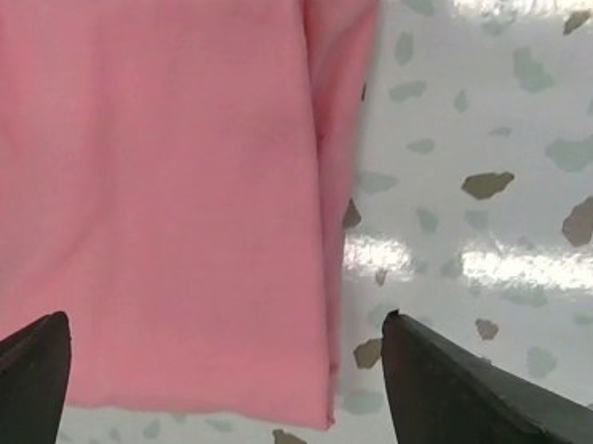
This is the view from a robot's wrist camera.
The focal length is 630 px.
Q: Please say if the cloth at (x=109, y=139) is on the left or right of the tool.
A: Left
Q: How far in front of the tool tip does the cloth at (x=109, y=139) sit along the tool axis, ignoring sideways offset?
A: Roughly 125 millimeters
